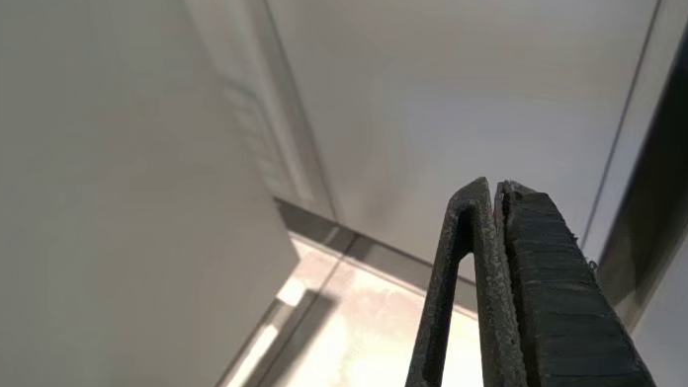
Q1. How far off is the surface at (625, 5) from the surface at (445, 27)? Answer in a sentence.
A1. The direct distance between the surface at (445, 27) and the surface at (625, 5) works out to 13.8 cm.

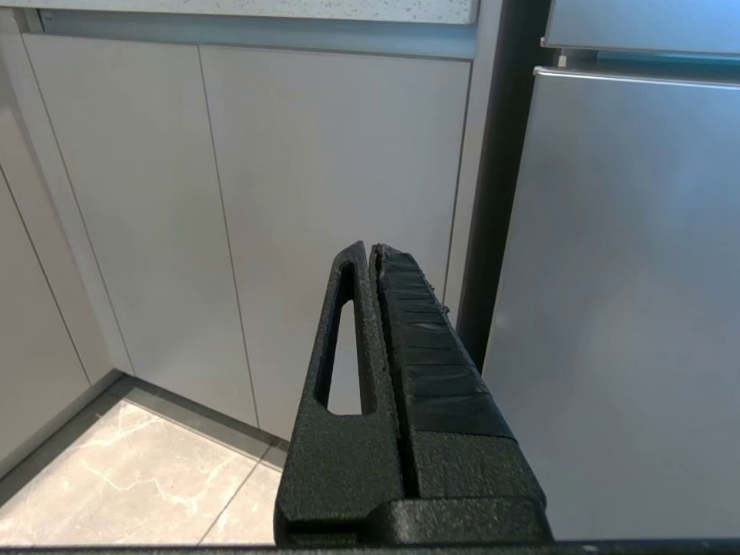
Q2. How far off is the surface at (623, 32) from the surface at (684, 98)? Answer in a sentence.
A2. The direct distance between the surface at (684, 98) and the surface at (623, 32) works out to 5.9 cm.

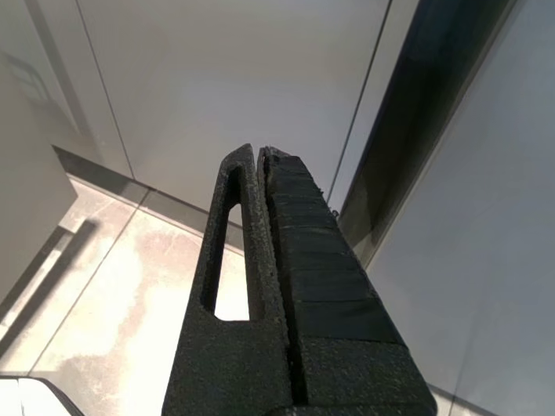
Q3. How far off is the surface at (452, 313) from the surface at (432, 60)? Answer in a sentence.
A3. The direct distance between the surface at (432, 60) and the surface at (452, 313) works out to 27.6 cm.

